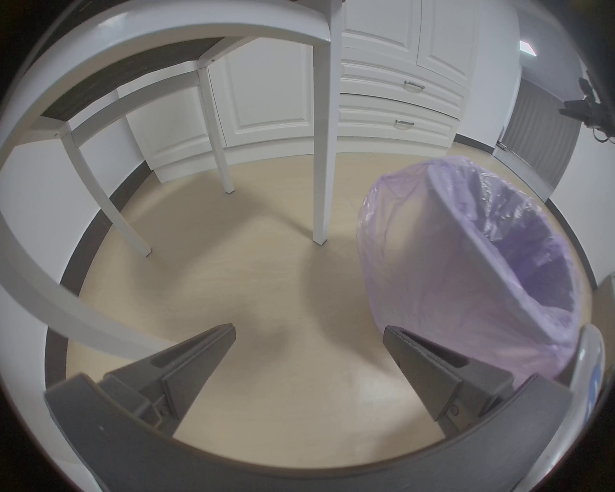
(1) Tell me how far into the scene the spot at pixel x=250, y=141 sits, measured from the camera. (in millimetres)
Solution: Looks like 591 millimetres.
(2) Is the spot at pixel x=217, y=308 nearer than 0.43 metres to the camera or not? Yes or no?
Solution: yes
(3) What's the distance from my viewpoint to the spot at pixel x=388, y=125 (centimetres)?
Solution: Around 60.6 centimetres.
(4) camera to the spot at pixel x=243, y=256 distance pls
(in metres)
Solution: 0.359 metres.
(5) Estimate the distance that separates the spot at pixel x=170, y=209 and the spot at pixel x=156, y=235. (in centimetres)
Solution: I get 12.8 centimetres.
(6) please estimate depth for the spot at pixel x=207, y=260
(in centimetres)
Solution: About 35.3 centimetres from the camera.
